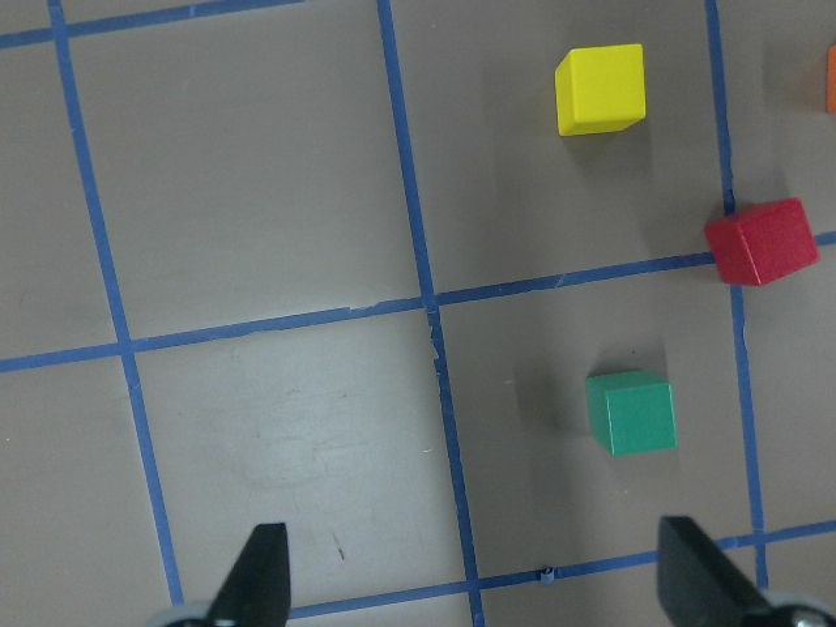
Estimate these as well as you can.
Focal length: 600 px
Input: What's the gripper-frame vertical offset between the gripper's line and the yellow cube at pixel [598, 81]? Roughly is fine.
Output: In the wrist camera image, the vertical offset of the yellow cube at pixel [598, 81] from the gripper's pointing line is 0.19 m up.
Input: Would you say the green cube at pixel [631, 404] is less than 0.6 m from the gripper's fingertips?
Output: Yes
Input: How far should the end effector advance along its axis to be level with the yellow cube at pixel [598, 81]? Roughly is fine.
Output: Along the tool axis, the yellow cube at pixel [598, 81] sits beyond the tool tip by 0.27 m.
